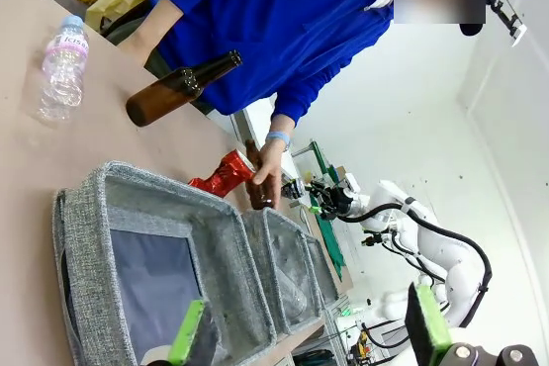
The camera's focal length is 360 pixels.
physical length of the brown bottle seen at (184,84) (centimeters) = 19.4
